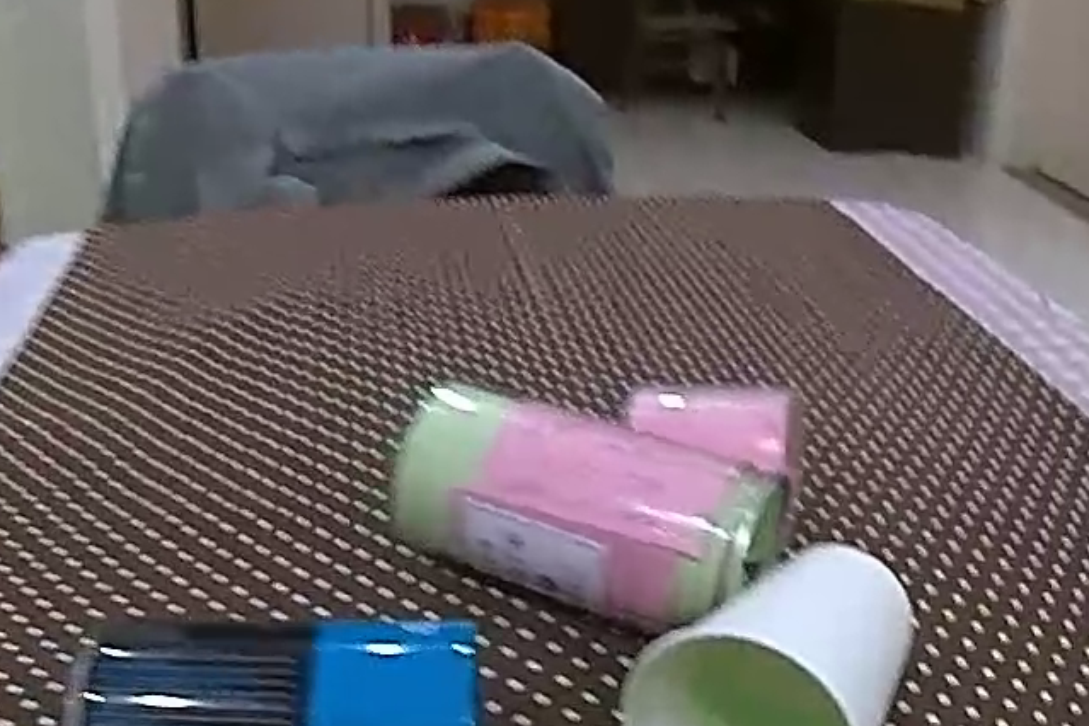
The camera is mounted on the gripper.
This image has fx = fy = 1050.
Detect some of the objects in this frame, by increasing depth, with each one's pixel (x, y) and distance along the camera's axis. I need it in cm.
- pink cup: [754, 426]; 38.9 cm
- gray cloth: [339, 125]; 98.4 cm

